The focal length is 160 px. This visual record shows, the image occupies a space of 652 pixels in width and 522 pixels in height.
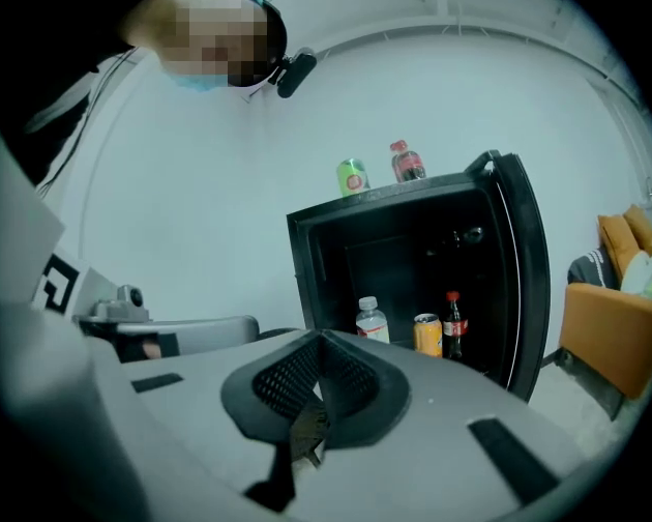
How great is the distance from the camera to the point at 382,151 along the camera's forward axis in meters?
0.70

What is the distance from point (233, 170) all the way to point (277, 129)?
1.572ft

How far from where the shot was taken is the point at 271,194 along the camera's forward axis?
0.97m

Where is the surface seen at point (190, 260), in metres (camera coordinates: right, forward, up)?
(-0.615, 0.581, -0.003)

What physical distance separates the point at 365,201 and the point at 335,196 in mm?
634

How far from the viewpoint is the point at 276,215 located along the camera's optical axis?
0.96 meters

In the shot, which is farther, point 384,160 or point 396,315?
point 384,160

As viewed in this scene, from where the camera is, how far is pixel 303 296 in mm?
257

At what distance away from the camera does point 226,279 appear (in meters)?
0.73

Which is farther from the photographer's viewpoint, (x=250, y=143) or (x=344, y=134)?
(x=250, y=143)

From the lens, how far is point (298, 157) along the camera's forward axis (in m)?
0.89

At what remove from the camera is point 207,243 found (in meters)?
0.67

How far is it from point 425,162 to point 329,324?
0.85 m

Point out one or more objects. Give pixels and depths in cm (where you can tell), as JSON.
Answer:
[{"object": "black fridge", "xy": [306, 267], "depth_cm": 25.6}, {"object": "water bottle", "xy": [373, 321]}, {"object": "cola bottle", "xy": [455, 325], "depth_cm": 26.1}, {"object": "green can", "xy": [352, 176], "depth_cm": 28.9}, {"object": "orange can", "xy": [428, 336], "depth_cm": 27.1}]

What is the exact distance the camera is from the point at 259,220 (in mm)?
1011

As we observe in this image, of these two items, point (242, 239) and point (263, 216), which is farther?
point (263, 216)

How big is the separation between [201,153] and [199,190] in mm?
255

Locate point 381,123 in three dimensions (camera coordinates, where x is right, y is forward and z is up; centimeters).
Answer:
(31.7, 68.0, 78.2)
